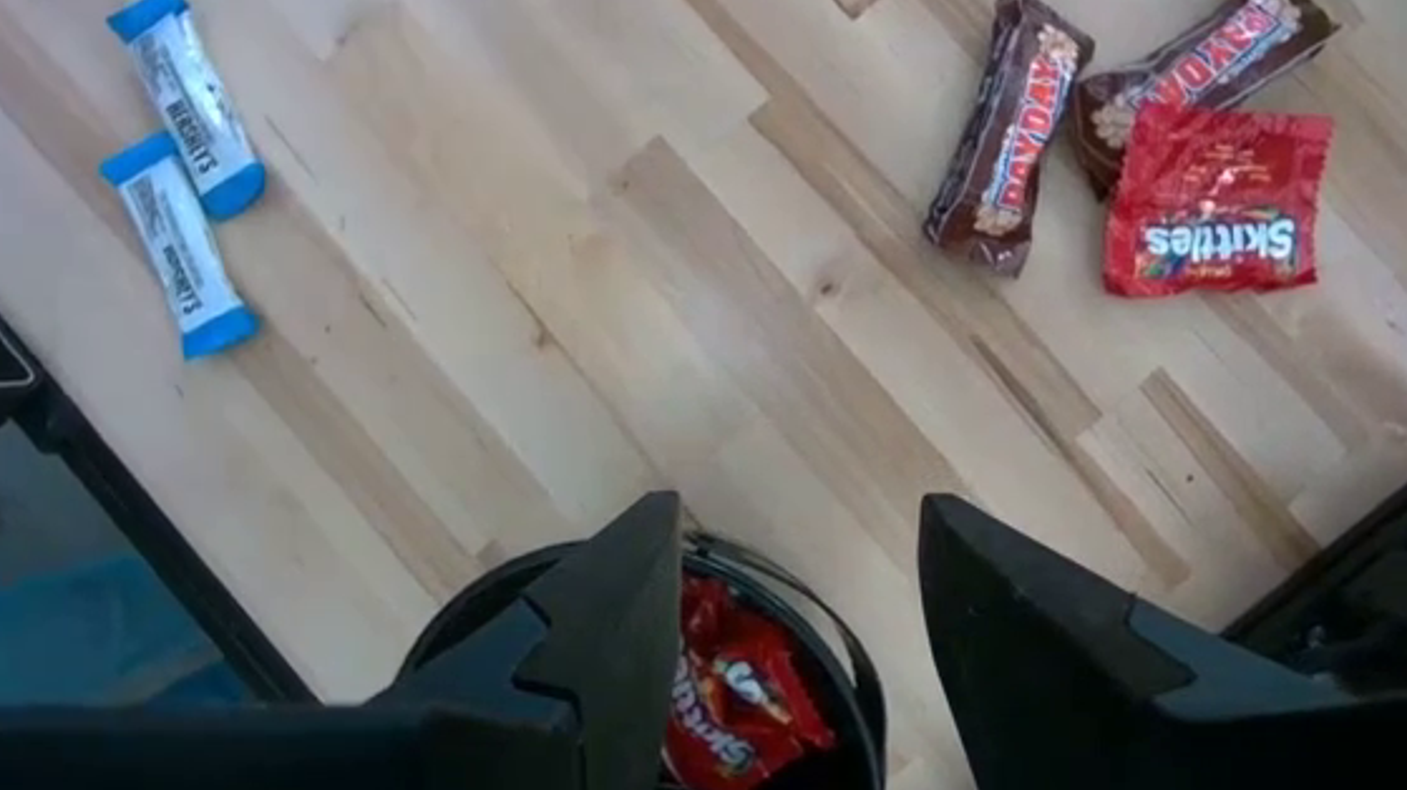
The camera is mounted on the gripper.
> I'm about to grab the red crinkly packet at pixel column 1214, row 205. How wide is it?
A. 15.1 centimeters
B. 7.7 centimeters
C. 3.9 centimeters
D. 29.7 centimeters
B
